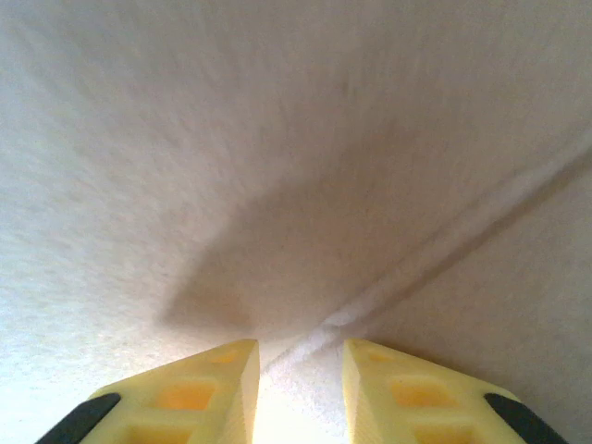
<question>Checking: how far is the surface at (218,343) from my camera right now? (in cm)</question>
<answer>10 cm</answer>
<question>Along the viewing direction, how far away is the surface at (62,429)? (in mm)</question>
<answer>55 mm</answer>
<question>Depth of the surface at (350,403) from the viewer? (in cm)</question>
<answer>8 cm</answer>
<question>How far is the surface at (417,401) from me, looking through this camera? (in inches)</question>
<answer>3 in</answer>
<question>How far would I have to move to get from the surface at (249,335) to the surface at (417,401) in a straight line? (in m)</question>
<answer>0.04 m</answer>
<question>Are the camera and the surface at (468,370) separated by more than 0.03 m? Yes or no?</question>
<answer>yes</answer>
